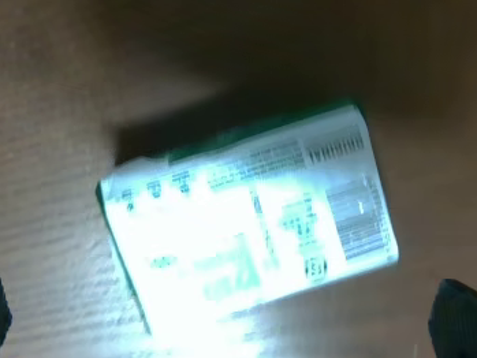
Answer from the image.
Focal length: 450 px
In the pointing direction, the distance still to close between the jaws and the green-and-white carton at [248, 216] is 46 millimeters.
Taken left-right from the claw, the green-and-white carton is located 11 millimeters right.
